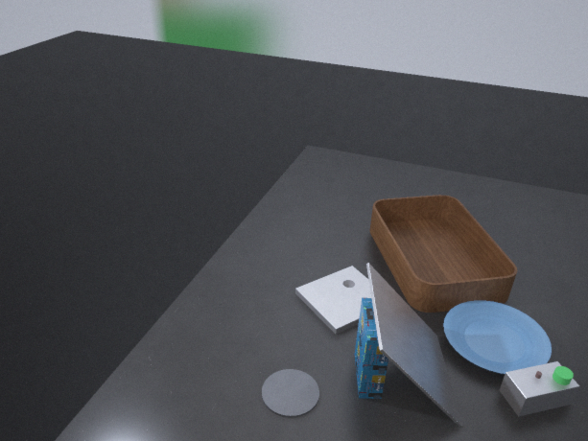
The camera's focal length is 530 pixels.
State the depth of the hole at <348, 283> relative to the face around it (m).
0.012

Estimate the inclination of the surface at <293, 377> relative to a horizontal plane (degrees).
0

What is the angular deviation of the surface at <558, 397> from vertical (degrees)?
0

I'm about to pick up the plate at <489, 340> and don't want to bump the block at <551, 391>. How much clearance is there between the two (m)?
0.005

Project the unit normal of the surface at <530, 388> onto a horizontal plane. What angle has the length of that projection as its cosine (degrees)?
90

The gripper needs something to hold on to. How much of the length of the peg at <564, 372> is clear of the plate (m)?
0.013

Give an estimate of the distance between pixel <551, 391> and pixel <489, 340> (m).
0.143

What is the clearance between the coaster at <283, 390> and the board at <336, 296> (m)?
0.102

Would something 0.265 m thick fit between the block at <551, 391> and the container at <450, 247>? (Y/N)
N

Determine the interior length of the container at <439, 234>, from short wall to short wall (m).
0.283

